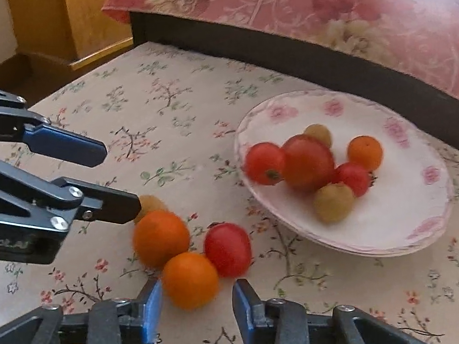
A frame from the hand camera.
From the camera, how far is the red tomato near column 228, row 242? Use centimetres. approx. 18.8 centimetres
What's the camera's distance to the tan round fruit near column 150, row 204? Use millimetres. approx. 215 millimetres
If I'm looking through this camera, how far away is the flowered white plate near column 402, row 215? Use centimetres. approx. 20.6 centimetres
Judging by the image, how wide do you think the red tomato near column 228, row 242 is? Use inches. approx. 1.1 inches
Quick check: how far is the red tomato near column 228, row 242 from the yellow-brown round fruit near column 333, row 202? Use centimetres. approx. 7.7 centimetres
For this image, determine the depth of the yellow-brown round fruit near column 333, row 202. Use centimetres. approx. 19.7 centimetres
